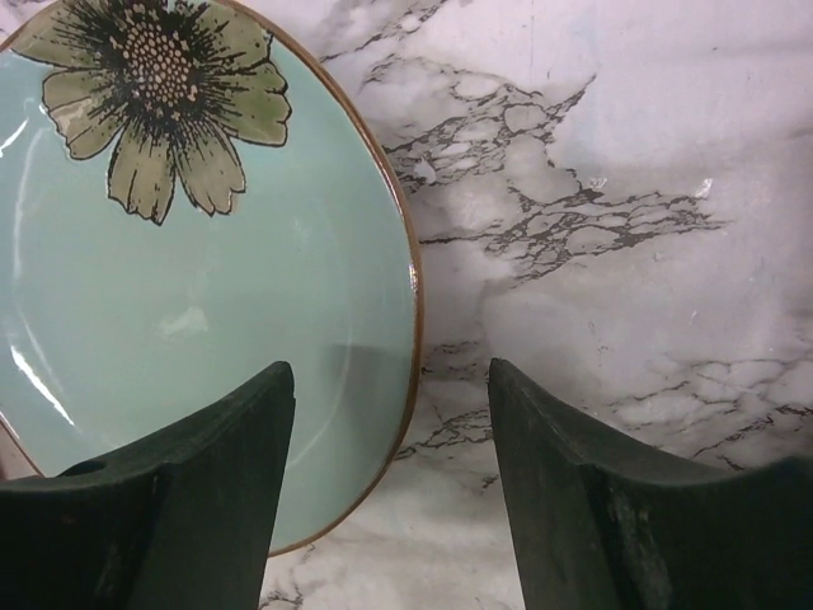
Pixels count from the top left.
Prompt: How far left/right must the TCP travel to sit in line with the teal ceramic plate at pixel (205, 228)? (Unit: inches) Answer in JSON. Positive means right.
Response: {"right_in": -2.6}

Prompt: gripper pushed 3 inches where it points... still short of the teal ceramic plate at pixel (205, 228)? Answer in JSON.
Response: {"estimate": false}

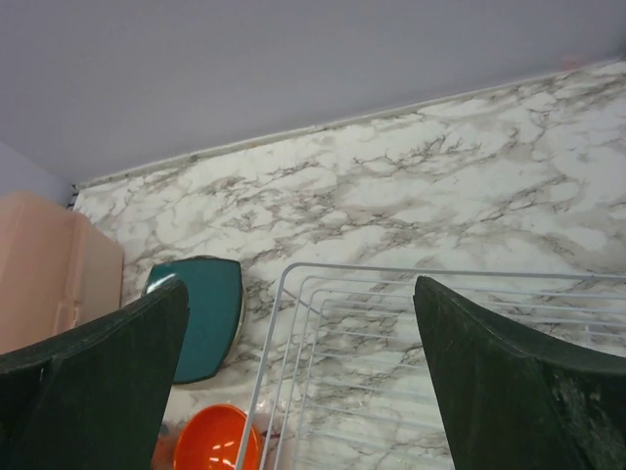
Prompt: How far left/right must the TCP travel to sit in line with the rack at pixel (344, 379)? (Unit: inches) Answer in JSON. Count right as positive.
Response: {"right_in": 1.7}

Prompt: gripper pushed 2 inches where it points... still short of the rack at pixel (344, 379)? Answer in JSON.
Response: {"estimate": true}

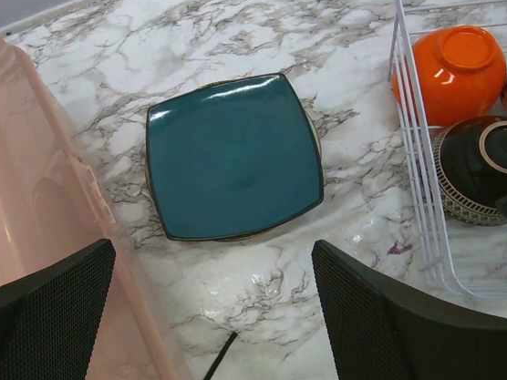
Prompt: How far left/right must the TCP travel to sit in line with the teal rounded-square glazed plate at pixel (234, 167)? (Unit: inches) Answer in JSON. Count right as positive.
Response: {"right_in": 0.6}

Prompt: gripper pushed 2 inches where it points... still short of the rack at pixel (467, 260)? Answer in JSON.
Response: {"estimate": true}

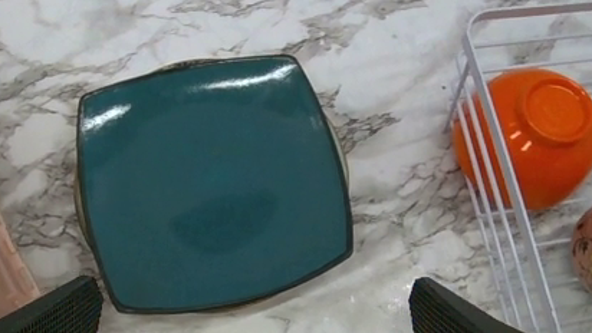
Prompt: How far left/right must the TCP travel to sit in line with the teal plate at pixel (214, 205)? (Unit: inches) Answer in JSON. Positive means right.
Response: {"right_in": -1.5}

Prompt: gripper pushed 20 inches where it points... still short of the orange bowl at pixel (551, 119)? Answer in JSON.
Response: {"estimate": false}

